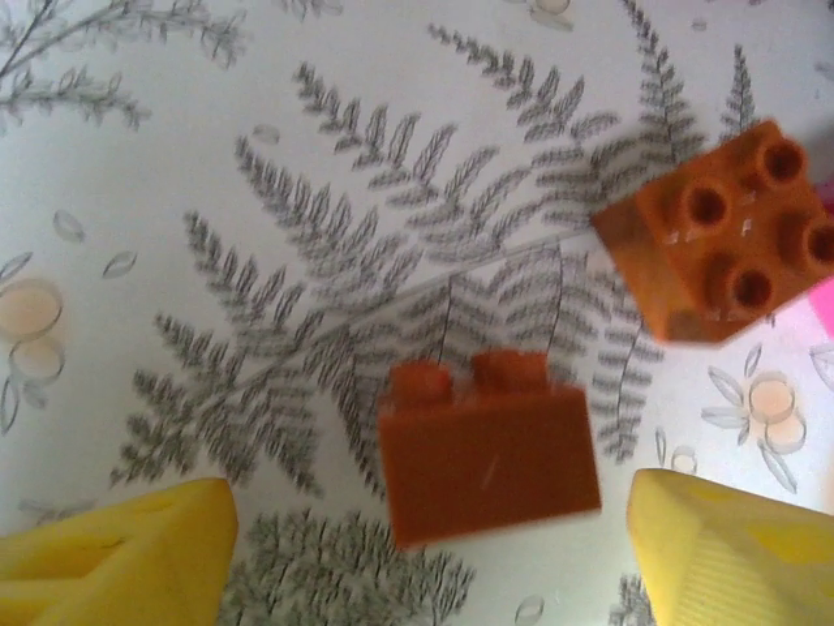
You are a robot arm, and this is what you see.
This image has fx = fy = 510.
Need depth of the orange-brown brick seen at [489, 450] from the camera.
74 millimeters from the camera.
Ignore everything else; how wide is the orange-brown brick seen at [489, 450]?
Around 31 millimeters across.
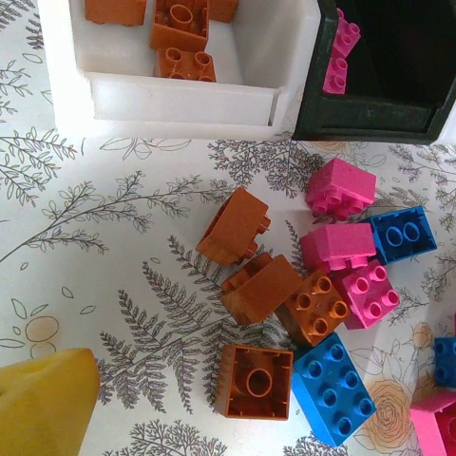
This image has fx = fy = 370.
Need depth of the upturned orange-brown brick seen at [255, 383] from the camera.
177 millimeters from the camera.
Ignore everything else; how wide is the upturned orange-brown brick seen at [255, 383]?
Around 35 millimeters across.
